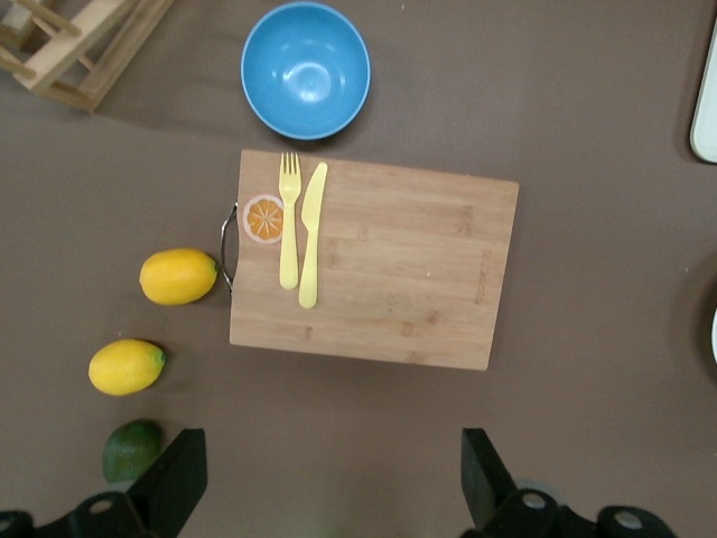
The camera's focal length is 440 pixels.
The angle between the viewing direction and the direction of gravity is 10°.
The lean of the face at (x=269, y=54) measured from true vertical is 47°.
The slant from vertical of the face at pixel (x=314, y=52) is 72°.
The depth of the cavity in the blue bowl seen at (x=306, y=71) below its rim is 3.8 centimeters.
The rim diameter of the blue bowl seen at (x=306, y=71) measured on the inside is 12.8 centimeters.
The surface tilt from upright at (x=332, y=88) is 72°.
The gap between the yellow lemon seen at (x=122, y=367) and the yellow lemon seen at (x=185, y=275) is 6.0 centimeters.
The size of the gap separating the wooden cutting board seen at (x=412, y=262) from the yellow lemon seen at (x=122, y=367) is 7.9 centimeters.
